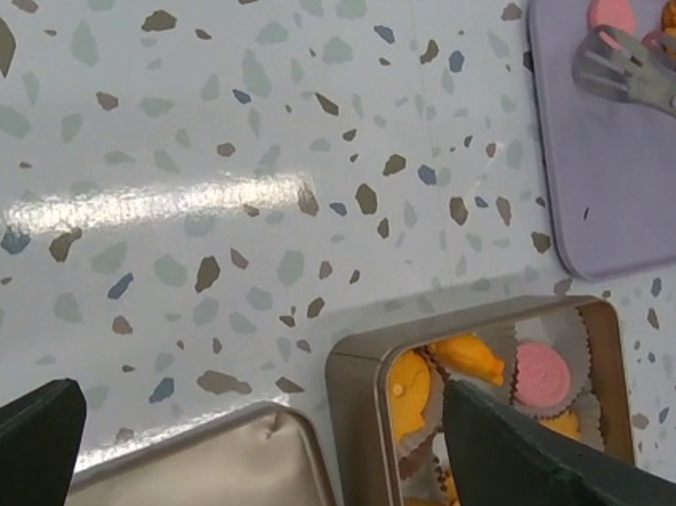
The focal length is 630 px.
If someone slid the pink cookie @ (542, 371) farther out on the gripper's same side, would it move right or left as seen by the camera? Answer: right
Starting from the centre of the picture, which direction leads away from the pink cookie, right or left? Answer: left
